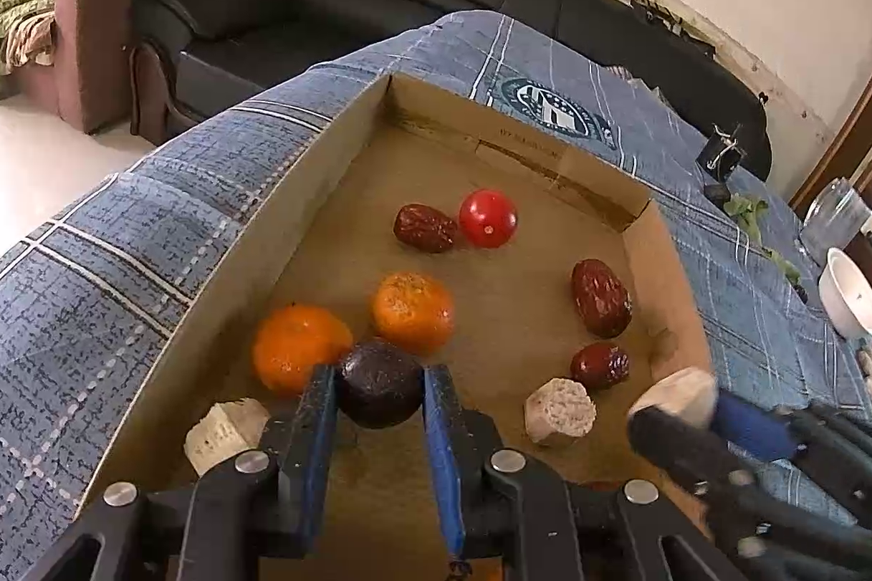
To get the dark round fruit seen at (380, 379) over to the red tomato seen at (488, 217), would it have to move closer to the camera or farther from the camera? Farther.
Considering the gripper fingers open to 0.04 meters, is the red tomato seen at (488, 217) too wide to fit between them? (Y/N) N.
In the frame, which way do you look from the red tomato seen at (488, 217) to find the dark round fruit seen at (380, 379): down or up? Down.
